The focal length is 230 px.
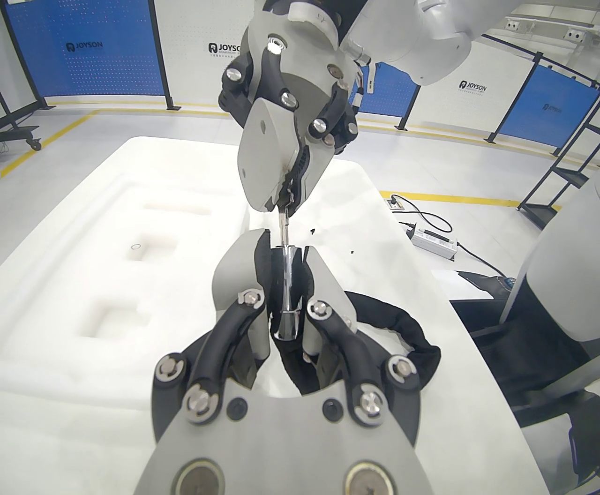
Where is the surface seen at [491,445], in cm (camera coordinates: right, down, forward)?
(19.5, 18.5, 19.0)

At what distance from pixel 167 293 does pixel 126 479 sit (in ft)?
0.480

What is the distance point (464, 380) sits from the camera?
0.765ft

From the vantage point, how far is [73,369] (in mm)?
159

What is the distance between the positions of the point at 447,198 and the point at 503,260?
0.672 meters

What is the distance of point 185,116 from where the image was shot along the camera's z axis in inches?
98.05

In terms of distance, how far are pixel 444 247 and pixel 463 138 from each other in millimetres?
2853

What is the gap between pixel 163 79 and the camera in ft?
7.703

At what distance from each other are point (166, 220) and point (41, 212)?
1533 mm

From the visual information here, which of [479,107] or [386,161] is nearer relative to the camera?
[386,161]

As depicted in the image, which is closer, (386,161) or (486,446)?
(486,446)

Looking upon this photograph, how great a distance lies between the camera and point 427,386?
0.226 metres

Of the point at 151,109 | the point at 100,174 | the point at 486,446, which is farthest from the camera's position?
the point at 151,109

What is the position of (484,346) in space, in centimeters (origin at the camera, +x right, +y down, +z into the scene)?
(52.5, 25.1, 56.5)

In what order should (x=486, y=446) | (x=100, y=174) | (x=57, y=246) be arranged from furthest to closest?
1. (x=100, y=174)
2. (x=57, y=246)
3. (x=486, y=446)

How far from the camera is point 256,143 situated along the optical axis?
110 mm

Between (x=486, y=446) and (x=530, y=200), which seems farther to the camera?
(x=530, y=200)

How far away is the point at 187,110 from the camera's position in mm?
2600

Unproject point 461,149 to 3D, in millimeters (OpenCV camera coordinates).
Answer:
(2184, -1283, 2699)

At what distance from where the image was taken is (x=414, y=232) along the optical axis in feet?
4.278

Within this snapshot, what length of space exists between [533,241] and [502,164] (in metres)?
1.562

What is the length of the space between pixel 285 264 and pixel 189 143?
56.4 centimetres

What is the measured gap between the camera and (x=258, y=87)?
0.368 feet
